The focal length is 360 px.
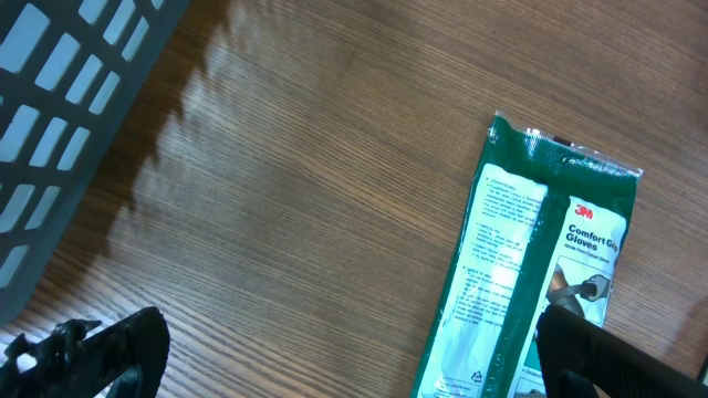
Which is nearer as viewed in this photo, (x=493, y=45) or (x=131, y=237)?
(x=131, y=237)

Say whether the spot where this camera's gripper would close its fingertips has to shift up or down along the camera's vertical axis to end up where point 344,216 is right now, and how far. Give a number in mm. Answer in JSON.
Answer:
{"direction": "up", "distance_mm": 22}

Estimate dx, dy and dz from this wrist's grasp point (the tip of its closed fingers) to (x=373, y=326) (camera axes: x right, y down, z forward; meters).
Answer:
(0.014, 0.059, 0.168)

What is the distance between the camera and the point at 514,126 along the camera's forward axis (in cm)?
28.6

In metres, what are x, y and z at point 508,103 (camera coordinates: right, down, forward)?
(0.123, -0.078, 0.287)

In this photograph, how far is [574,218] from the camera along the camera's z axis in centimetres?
27.1

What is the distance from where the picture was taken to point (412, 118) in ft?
0.908

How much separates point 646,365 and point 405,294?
0.210m

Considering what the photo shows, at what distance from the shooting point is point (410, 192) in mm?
273

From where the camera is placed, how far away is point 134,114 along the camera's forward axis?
0.255 metres

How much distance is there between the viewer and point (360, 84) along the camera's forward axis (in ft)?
0.900

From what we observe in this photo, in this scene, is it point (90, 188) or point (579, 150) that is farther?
point (579, 150)

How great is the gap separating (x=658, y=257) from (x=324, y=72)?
1.014 feet

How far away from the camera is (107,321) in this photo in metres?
0.244

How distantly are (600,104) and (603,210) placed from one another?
0.090m

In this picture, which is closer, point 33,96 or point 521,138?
point 33,96

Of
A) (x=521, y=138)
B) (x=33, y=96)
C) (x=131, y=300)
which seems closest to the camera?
(x=33, y=96)

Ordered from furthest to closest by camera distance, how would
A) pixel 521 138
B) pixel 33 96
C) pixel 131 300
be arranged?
pixel 521 138 → pixel 131 300 → pixel 33 96

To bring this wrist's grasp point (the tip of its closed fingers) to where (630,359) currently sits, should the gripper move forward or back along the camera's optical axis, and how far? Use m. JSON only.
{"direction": "back", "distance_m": 0.031}

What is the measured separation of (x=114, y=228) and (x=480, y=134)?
278mm

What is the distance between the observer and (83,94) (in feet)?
0.606

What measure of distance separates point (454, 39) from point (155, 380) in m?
0.293

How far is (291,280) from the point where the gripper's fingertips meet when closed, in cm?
17.2

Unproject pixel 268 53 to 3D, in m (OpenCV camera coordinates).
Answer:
(-0.065, -0.110, 0.268)

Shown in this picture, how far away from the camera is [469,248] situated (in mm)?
262

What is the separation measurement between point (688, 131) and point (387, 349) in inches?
12.33

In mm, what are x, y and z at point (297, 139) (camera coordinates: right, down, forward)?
(-43, -45, 266)
